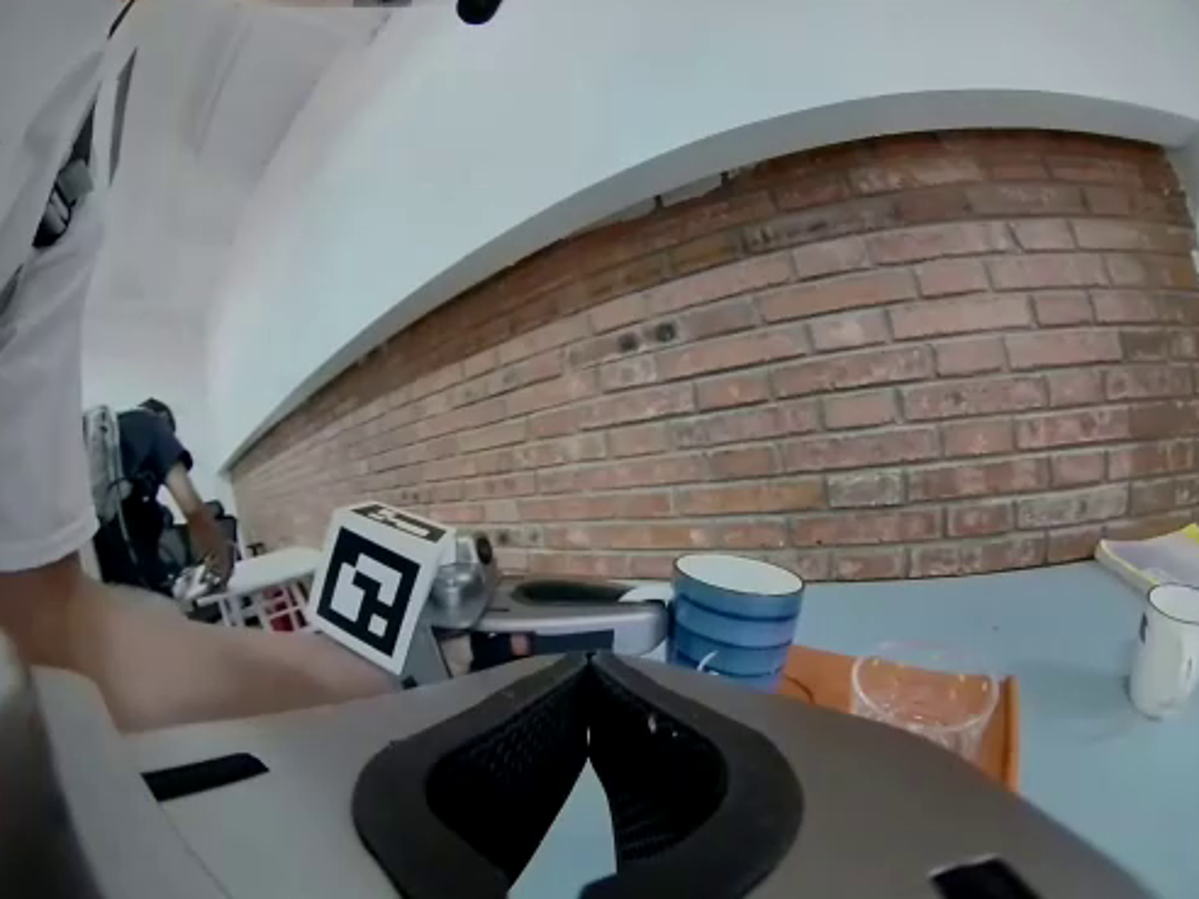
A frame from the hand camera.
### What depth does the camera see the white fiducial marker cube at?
around 0.161 metres

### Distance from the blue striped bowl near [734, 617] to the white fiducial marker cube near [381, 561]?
around 0.174 metres

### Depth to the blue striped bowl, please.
around 0.170 metres

